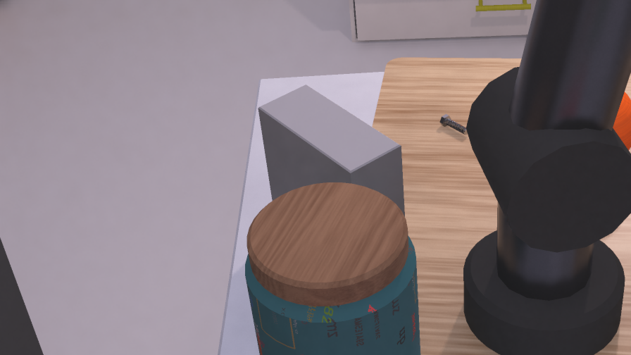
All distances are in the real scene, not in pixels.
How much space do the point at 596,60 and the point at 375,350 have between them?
16.7 centimetres

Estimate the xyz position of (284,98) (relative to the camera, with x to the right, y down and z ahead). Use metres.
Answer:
(-0.019, -0.048, 0.614)

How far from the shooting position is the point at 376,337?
0.48 meters

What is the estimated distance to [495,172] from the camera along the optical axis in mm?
506

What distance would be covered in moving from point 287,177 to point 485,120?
0.14 metres

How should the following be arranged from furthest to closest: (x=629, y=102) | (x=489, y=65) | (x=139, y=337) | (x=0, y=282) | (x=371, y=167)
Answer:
1. (x=139, y=337)
2. (x=0, y=282)
3. (x=489, y=65)
4. (x=629, y=102)
5. (x=371, y=167)

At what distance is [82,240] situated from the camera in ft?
5.44

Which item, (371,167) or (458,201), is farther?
(458,201)

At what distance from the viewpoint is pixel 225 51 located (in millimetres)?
2098

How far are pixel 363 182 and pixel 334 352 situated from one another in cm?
11.6

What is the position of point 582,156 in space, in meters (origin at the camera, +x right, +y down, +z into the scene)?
(0.124, -0.010, 0.478)

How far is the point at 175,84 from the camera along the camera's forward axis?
6.604ft

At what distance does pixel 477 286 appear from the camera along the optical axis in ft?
1.84

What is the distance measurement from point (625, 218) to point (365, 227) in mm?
131

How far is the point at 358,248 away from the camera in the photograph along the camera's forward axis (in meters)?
0.47

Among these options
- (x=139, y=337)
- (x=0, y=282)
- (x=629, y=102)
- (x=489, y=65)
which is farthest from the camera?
(x=139, y=337)

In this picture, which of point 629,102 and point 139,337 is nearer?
point 629,102

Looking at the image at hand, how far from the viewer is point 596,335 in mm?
547

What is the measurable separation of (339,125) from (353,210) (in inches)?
4.00

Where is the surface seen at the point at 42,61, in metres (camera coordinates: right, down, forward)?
(-0.569, -0.242, 2.136)

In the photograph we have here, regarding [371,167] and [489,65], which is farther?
[489,65]

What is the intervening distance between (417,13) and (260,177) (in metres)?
1.35

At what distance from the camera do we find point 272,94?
2.631 feet
